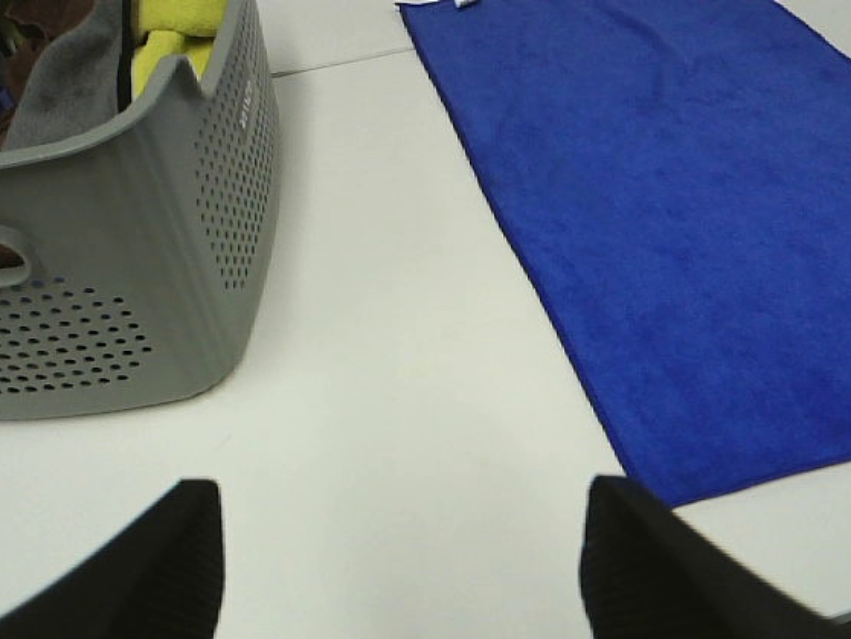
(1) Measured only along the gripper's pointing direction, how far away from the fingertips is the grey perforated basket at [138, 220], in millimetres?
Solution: About 242 mm.
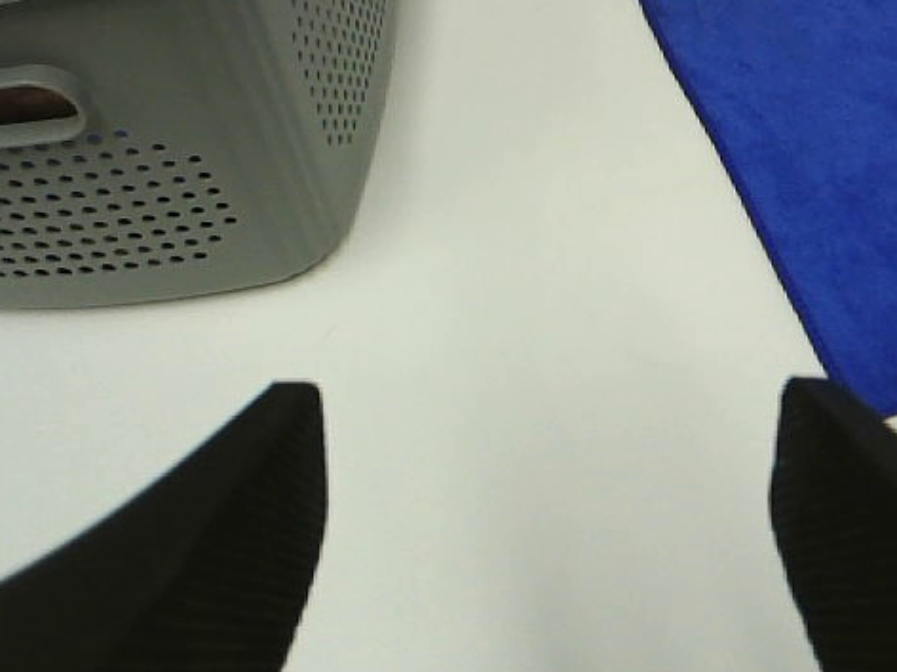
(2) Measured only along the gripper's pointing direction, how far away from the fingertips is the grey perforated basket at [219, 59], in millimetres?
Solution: About 242 mm.
